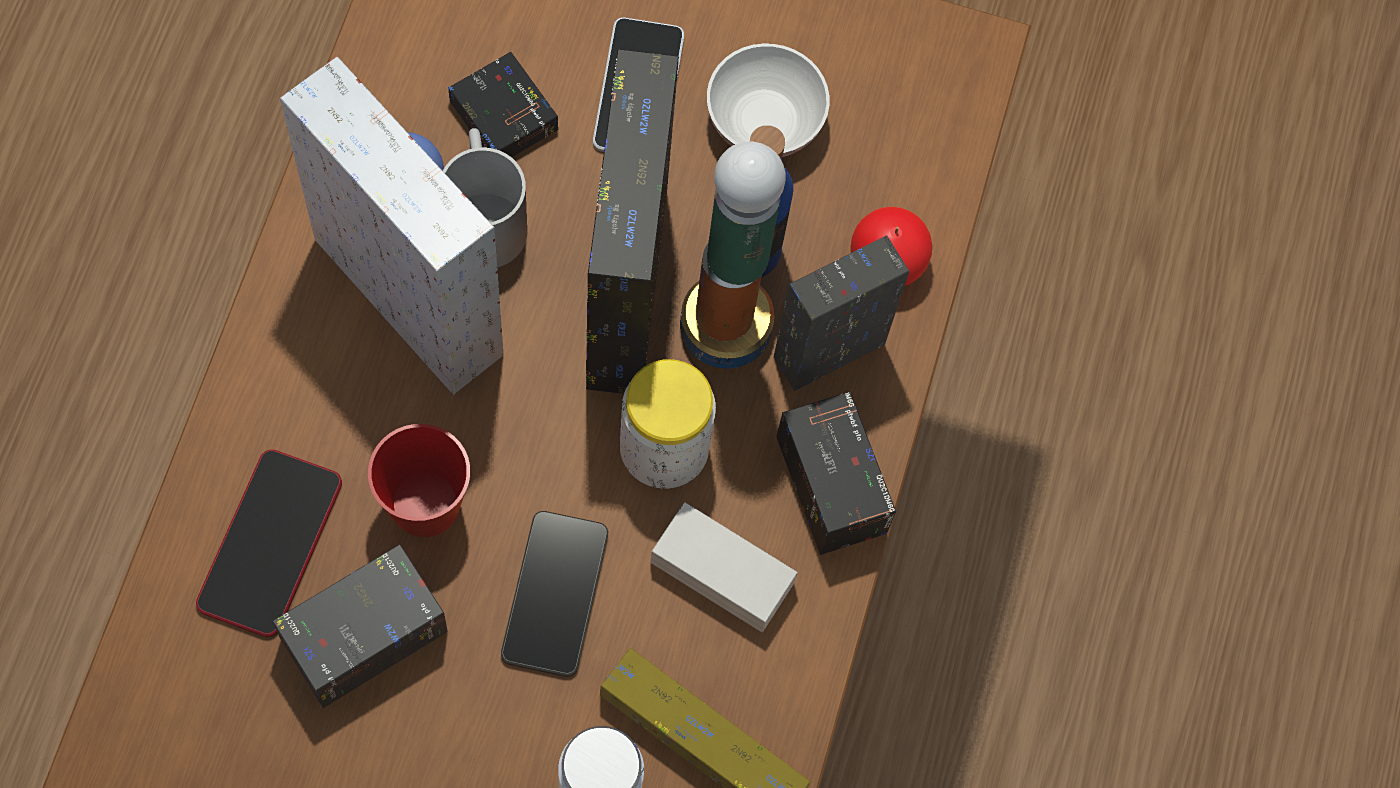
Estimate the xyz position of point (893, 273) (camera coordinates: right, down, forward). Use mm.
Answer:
(165, -103, 2081)

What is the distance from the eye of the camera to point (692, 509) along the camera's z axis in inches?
84.49

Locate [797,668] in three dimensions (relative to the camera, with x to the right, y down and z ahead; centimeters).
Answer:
(8.6, 24.1, 214.0)

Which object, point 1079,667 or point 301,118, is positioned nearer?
point 301,118

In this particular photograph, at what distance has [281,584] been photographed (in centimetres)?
213.4

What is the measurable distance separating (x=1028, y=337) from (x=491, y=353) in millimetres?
1160

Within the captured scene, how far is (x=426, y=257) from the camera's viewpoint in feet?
6.371

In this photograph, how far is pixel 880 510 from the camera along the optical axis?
2121 millimetres

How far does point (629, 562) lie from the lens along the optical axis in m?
2.165

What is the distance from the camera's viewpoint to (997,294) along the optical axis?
10.488ft

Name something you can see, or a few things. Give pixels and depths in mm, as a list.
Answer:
- phone [269,542]: 2147 mm

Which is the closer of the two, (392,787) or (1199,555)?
(392,787)

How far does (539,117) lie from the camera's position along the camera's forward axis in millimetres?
2277

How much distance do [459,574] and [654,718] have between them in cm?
22.3

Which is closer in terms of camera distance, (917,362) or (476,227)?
(476,227)

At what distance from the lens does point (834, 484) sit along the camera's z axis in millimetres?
2127

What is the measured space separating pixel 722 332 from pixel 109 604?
1150 mm

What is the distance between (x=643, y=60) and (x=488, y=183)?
281mm
